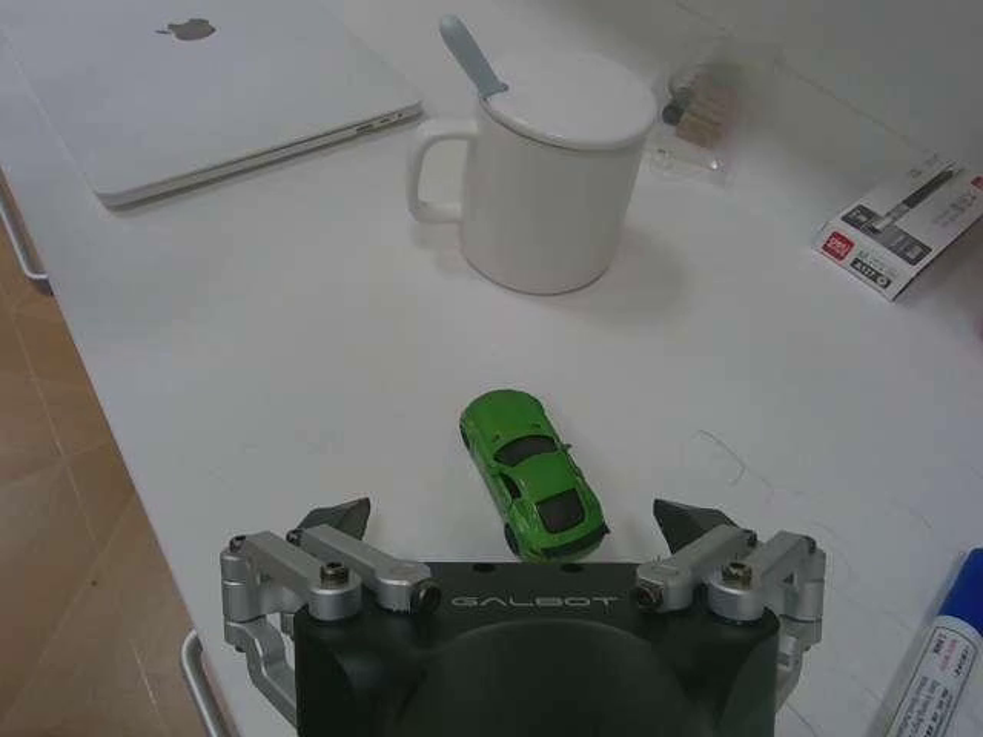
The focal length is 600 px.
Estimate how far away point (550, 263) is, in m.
0.315
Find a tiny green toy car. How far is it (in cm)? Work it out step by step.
Position in the image: (529, 492)
Endpoints: (491, 493), (572, 458)
Apparent span = sqrt((572 - 491)**2 + (493 - 458)**2) = 88 px
True span ~ 3.7 cm
Distance from the camera = focal length * true span / apparent span = 600 * 3.7 / 88 = 25.2 cm
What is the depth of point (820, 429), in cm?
29.8
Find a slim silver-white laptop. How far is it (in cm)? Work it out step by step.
Position in the image: (200, 77)
Endpoints: (39, 105), (420, 105)
Apparent span = 420 - 39 = 381 px
True span ~ 23.7 cm
Distance from the camera = focal length * true span / apparent span = 600 * 23.7 / 381 = 37.3 cm
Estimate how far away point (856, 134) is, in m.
0.471
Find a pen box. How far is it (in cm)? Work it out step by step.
Position in the image: (899, 232)
Endpoints: (876, 187), (940, 254)
Apparent span = sqrt((940 - 876)**2 + (254 - 187)**2) = 93 px
True span ~ 6.0 cm
Distance from the camera = focal length * true span / apparent span = 600 * 6.0 / 93 = 38.7 cm
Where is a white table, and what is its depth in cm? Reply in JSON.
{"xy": [232, 340], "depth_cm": 29.3}
